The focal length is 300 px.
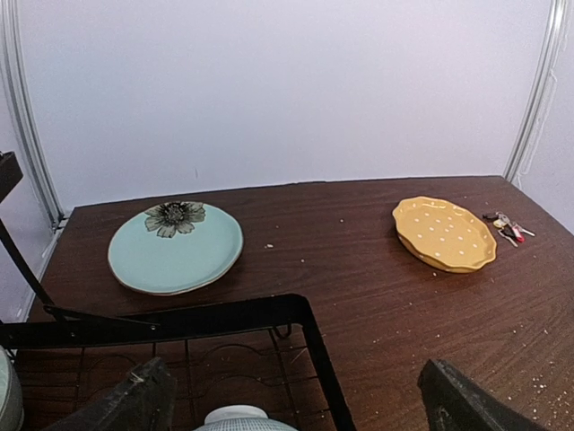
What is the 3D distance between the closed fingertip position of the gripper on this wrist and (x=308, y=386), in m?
0.209

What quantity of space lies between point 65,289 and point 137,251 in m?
0.125

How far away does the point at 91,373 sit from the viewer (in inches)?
9.55

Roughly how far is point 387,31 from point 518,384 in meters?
0.600

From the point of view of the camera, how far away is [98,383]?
0.235 m

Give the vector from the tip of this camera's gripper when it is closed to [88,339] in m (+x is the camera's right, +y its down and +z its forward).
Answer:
(-0.223, 0.071, 0.162)

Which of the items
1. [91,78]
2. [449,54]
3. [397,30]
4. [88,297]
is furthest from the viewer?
[449,54]

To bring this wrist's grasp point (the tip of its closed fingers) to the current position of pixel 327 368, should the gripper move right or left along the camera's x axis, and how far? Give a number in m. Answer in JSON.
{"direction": "right", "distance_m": 0.026}

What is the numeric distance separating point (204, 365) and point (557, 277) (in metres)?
0.610

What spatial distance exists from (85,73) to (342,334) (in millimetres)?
550

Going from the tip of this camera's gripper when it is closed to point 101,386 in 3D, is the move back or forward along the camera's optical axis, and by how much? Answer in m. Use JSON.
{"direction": "forward", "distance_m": 0.140}

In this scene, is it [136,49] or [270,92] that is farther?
[270,92]

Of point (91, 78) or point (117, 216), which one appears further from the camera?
point (117, 216)

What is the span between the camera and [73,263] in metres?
0.372

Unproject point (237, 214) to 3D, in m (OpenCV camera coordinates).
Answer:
(-0.099, -0.018, 0.504)

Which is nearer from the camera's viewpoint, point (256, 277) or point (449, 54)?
point (256, 277)

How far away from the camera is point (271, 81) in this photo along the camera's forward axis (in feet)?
1.571

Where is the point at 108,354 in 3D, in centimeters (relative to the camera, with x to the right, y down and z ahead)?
(-20.2, 14.0, 26.4)

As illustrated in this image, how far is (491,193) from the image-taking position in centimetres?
66.0

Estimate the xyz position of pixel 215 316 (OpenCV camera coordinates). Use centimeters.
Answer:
(-7.8, 8.9, 27.8)

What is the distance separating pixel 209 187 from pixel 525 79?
0.859m

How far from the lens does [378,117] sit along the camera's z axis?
0.570 m

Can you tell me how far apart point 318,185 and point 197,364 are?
42.1cm

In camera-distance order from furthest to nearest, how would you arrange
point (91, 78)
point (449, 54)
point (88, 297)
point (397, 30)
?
point (449, 54), point (397, 30), point (91, 78), point (88, 297)

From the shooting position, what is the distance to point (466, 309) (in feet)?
1.191

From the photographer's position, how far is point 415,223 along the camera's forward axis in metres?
0.505

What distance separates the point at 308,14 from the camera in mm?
423
